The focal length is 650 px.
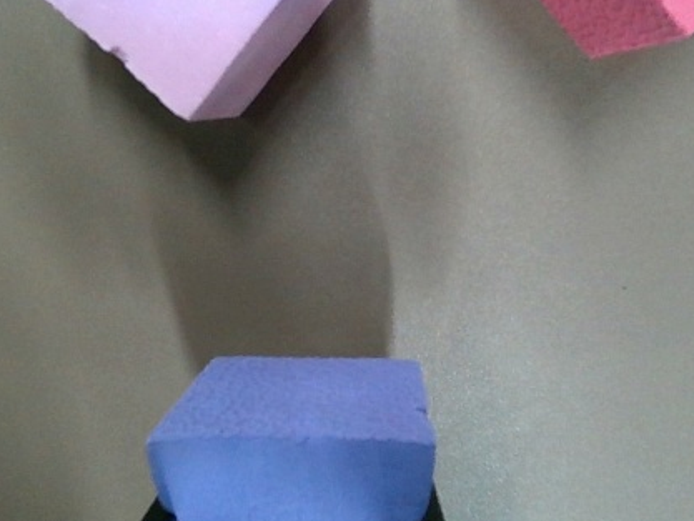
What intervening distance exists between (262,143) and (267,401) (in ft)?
0.294

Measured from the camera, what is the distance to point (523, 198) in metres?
0.202

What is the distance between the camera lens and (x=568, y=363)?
0.214m

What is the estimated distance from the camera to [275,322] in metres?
0.214

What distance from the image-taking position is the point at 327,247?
208 mm

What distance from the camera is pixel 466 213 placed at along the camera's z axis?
20.4 centimetres

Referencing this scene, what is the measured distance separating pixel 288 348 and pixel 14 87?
0.119 metres

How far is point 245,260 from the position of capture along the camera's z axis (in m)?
0.210

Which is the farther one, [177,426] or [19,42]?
[19,42]

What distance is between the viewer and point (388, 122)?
19.8cm

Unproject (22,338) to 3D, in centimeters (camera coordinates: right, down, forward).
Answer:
(-11.1, 2.7, 21.8)

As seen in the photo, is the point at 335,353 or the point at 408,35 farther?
the point at 335,353

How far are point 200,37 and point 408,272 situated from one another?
0.101 meters

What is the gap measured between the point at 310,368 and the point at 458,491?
0.097m

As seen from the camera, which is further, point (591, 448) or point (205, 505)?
point (591, 448)

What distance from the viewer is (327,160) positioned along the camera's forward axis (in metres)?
0.201

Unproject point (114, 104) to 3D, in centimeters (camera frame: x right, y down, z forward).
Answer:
(-7.2, -4.8, 20.0)

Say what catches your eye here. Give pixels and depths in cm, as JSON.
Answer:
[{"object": "violet-blue block", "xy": [295, 498], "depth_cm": 12.8}]
